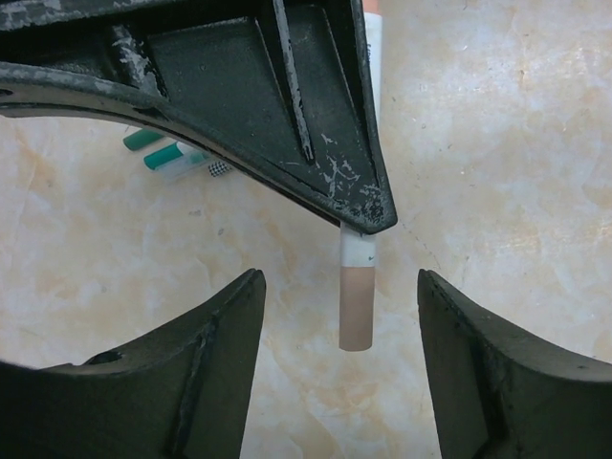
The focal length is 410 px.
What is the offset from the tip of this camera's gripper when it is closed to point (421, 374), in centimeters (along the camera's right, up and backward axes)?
(6.6, -7.9, -12.5)

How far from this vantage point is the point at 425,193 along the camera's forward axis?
0.907 feet

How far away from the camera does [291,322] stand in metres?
0.30

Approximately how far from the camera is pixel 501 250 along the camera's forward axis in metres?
0.26

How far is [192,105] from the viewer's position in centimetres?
11.5

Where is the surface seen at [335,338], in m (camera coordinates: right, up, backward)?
(0.021, -0.076, -0.290)

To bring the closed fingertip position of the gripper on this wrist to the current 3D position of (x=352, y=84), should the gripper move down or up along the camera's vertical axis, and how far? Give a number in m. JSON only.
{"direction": "up", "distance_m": 0.064}

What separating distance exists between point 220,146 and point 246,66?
25 millimetres

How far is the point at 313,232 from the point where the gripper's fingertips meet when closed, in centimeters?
14.9

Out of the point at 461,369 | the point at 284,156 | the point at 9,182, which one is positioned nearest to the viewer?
the point at 461,369

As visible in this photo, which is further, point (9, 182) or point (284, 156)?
point (9, 182)

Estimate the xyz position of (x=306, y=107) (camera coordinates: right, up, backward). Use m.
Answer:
(0.000, 0.037, -0.126)

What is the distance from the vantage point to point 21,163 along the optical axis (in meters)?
0.36

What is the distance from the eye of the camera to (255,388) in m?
0.30

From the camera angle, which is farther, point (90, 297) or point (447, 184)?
point (90, 297)

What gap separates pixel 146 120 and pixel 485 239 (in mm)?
224

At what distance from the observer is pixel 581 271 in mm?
249

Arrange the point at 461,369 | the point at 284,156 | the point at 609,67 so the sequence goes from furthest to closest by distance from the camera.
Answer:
1. the point at 609,67
2. the point at 284,156
3. the point at 461,369

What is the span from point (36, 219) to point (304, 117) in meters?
0.32

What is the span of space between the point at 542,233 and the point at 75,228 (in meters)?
0.35

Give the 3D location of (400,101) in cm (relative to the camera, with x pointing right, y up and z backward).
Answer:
(6.6, 8.9, -28.3)

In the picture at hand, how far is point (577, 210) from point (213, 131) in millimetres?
242

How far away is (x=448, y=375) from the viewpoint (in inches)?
4.05

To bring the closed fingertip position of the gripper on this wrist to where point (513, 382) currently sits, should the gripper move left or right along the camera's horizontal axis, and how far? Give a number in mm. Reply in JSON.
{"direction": "right", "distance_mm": 21}

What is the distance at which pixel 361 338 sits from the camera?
5.53 inches

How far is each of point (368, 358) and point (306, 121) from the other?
0.20 metres
